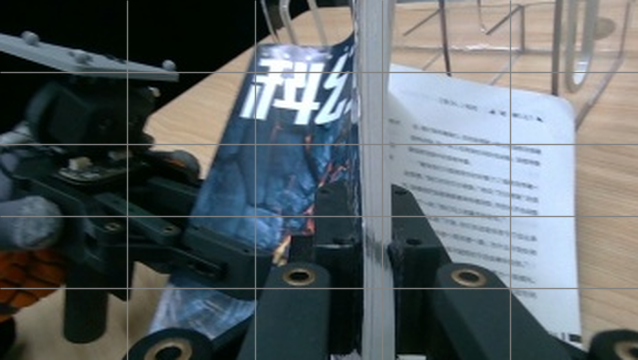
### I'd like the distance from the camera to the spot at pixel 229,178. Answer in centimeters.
19.4

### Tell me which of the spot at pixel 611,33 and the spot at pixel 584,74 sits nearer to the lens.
spot at pixel 584,74

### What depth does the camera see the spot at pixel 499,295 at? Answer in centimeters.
6.4

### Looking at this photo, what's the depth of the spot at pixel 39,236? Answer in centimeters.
18.1

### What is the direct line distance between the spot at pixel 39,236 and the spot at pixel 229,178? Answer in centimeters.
8.9

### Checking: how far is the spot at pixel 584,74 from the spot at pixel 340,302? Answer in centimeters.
24.6

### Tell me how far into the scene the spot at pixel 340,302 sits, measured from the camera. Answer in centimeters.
7.5

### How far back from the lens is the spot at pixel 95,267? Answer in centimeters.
17.5

